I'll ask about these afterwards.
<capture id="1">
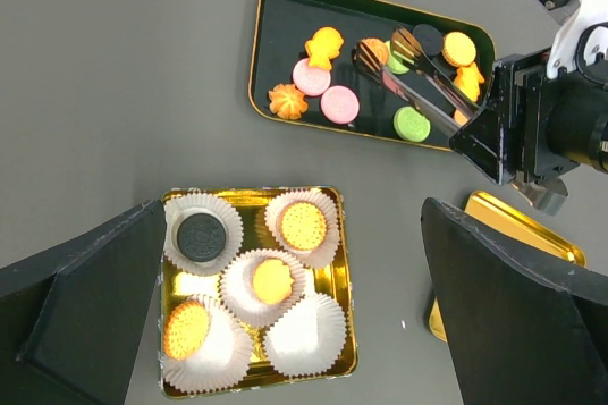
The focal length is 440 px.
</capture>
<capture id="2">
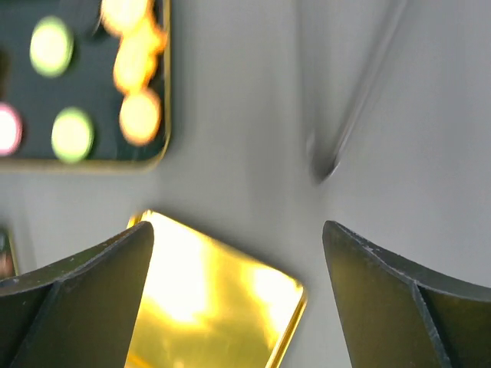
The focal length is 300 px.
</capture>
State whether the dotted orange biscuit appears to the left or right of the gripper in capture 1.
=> left
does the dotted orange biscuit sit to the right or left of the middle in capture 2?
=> left
